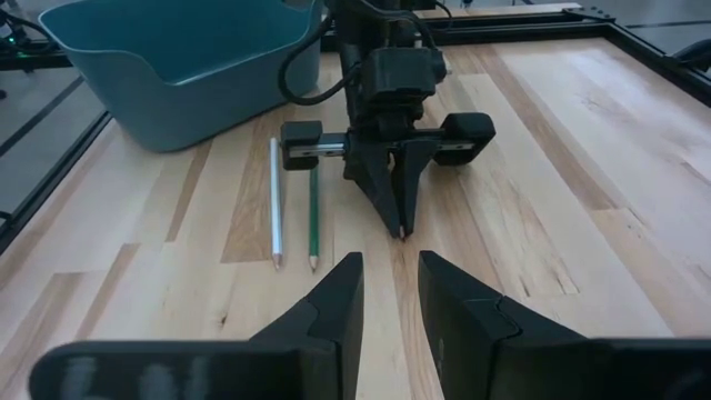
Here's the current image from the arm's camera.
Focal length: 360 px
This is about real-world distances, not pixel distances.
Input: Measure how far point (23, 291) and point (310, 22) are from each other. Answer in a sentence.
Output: It comes to 36.7 cm.
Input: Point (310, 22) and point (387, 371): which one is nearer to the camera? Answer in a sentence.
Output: The nearer one is point (387, 371).
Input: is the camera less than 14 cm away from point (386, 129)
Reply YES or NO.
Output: NO
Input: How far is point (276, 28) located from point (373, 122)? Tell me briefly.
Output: Straight line: 30.8 cm.
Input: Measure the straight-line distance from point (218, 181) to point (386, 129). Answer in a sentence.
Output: My estimate is 17.6 cm.
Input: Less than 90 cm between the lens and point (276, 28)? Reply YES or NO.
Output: YES
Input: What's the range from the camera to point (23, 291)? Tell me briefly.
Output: Estimated at 27.0 cm.
